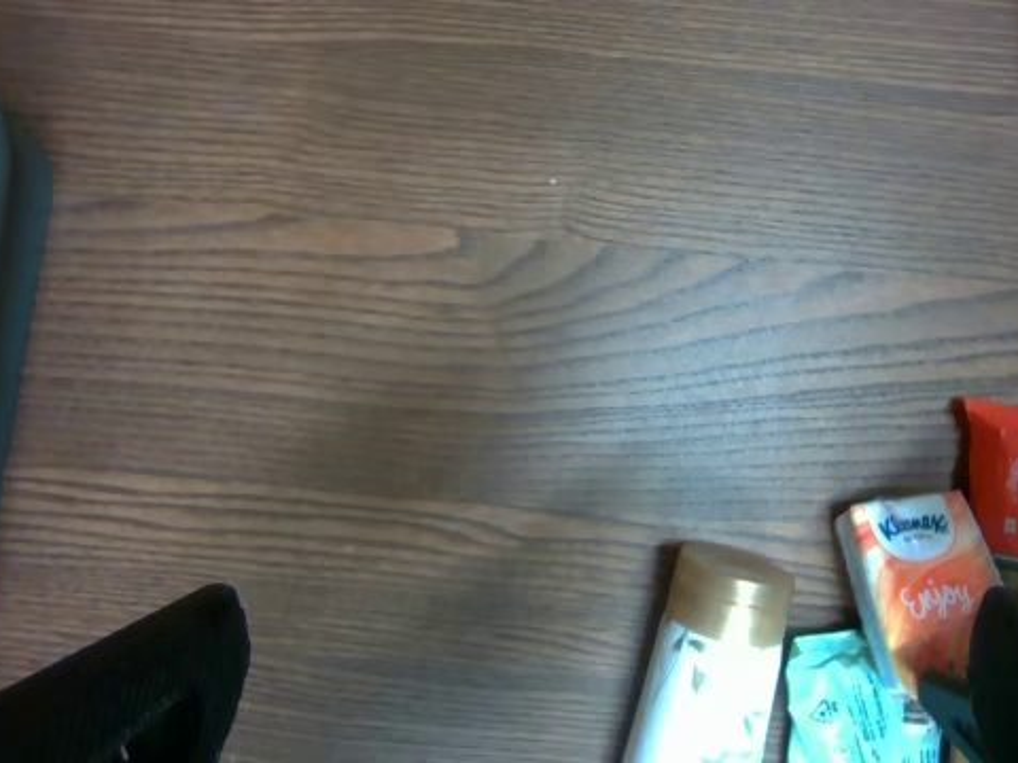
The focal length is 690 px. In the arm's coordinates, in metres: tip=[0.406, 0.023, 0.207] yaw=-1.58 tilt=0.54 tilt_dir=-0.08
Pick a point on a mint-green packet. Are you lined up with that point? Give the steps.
Mint-green packet: at (862, 723)
Going straight down, the gripper lands at: (574, 498)
Error right in the picture ≈ 0.119 m
Error up in the picture ≈ -0.089 m
Picture right, in the arm's axes = (cos(yaw), sin(yaw)) = (cos(-1.58), sin(-1.58)) = (-0.009, -1.000)
Picture up, in the arm's axes = (-sin(yaw), cos(yaw)) = (1.000, -0.009)
Move = error right · picture right + error up · picture up = 0.119 · (-0.009, -1.000) + (-0.089) · (1.000, -0.009) = (-0.090, -0.118) m
Goal = tip + move = (0.406, 0.023) + (-0.090, -0.118) = (0.316, -0.095) m
Distance to move = √((-0.090)² + (-0.118)²) = 0.148 m
Lined up (within 0.02 m)? 0.148 ≥ 0.02, so no
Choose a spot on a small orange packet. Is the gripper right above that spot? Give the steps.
Small orange packet: at (915, 549)
Going straight down, the gripper lands at: (574, 498)
Error right in the picture ≈ 0.139 m
Error up in the picture ≈ -0.017 m
Picture right, in the arm's axes = (cos(yaw), sin(yaw)) = (cos(-1.58), sin(-1.58)) = (-0.009, -1.000)
Picture up, in the arm's axes = (-sin(yaw), cos(yaw)) = (1.000, -0.009)
Move = error right · picture right + error up · picture up = 0.139 · (-0.009, -1.000) + (-0.017) · (1.000, -0.009) = (-0.018, -0.139) m
Goal = tip + move = (0.406, 0.023) + (-0.018, -0.139) = (0.388, -0.116) m
Distance to move = √((-0.018)² + (-0.139)²) = 0.140 m
Lined up (within 0.02 m)? 0.140 ≥ 0.02, so no
